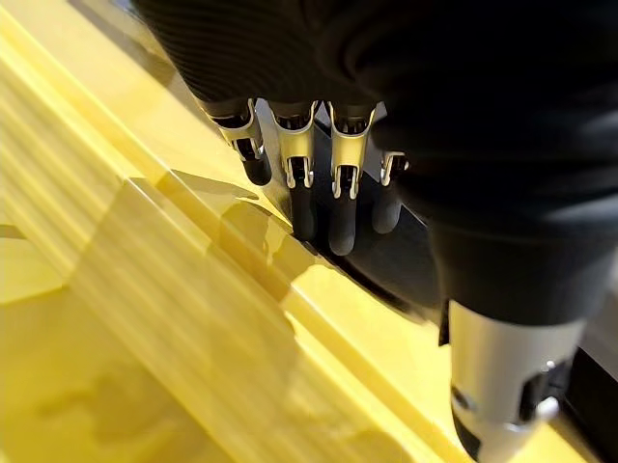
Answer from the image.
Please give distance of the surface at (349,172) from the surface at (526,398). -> approx. 113 millimeters
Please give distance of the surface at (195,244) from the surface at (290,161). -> approx. 63 millimeters
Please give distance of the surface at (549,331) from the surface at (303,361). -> approx. 83 millimeters
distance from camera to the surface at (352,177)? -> approx. 149 millimeters
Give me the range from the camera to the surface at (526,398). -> approx. 65 millimeters
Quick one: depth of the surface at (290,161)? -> approx. 151 millimeters
